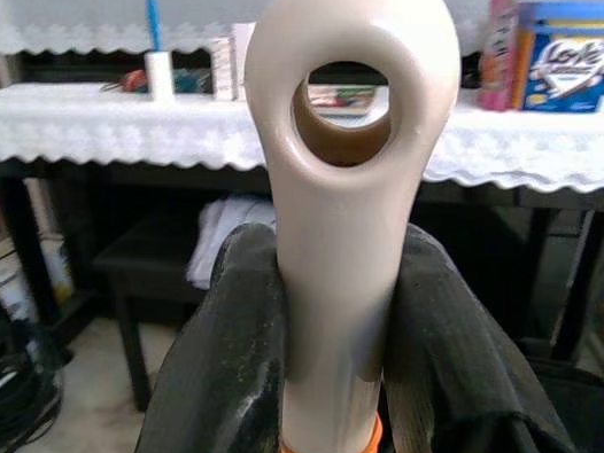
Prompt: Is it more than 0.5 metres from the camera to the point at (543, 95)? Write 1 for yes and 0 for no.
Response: 1

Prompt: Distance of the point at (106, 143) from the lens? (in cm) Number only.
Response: 88

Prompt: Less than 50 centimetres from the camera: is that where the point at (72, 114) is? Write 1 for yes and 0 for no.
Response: 0

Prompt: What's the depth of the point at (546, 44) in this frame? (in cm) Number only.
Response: 74

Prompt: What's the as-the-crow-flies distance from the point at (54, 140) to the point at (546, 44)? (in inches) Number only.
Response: 35

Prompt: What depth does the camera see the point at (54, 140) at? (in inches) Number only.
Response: 35

